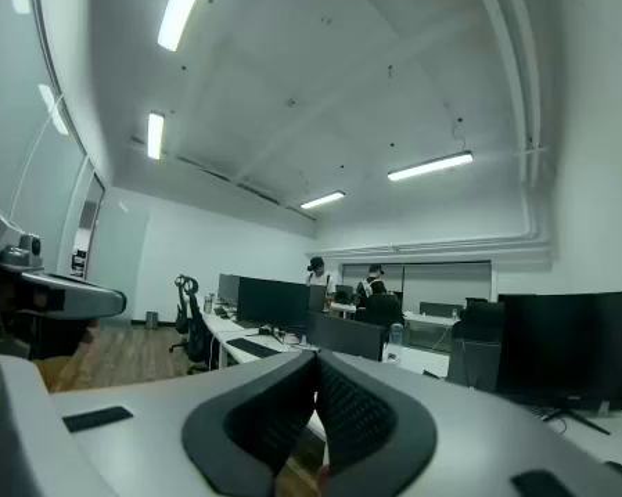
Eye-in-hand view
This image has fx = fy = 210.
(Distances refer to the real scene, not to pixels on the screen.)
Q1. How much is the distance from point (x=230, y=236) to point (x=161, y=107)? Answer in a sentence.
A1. The segment joining point (x=230, y=236) and point (x=161, y=107) has a length of 9.4 feet.

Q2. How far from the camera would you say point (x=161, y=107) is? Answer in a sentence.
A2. Looking through the camera, point (x=161, y=107) is about 8.5 feet away.

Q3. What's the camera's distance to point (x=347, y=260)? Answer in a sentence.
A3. Measured from the camera, point (x=347, y=260) is 17.0 feet away.

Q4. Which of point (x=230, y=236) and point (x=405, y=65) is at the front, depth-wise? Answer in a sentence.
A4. Of point (x=230, y=236) and point (x=405, y=65), the one in front from the camera's view is point (x=405, y=65).

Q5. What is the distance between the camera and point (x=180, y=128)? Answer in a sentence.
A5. Point (x=180, y=128) has a depth from the camera of 10.1 feet.

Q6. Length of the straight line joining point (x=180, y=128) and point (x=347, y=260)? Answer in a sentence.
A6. Going straight from point (x=180, y=128) to point (x=347, y=260) covers 14.9 feet.

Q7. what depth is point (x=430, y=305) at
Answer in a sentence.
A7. From the lens, point (x=430, y=305) is about 11.0 feet away.

